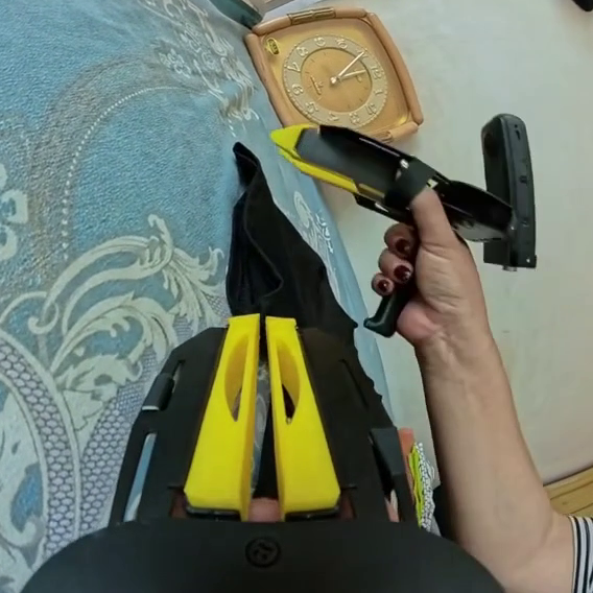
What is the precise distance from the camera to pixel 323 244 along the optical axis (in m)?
0.775

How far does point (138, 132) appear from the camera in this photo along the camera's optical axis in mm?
197

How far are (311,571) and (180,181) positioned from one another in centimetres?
27.3

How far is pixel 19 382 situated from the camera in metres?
0.079

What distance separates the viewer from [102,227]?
14.5 cm

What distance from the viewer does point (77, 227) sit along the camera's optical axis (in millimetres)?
128

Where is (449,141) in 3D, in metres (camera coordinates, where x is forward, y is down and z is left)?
(0.916, -0.568, -0.562)

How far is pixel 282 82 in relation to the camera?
0.774m

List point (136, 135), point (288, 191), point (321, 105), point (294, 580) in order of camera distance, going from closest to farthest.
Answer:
point (294, 580), point (136, 135), point (288, 191), point (321, 105)

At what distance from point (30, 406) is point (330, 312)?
0.524 m

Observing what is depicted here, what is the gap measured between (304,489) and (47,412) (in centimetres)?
11.0

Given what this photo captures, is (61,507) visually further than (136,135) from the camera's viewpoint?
No

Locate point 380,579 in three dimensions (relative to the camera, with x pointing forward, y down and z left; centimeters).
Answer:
(3.8, 5.3, -1.8)

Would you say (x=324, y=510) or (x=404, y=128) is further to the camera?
(x=404, y=128)

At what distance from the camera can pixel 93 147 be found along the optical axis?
148 mm

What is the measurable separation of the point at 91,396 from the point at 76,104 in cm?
18.8

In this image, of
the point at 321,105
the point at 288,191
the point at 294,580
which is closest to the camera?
the point at 294,580

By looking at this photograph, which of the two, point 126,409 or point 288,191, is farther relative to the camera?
point 288,191

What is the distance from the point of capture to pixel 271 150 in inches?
23.05

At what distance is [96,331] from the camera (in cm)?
12.4

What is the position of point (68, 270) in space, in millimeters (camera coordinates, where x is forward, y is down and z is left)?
(117, -16, 112)

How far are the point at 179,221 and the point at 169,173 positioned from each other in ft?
0.159

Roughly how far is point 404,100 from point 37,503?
119.1 cm
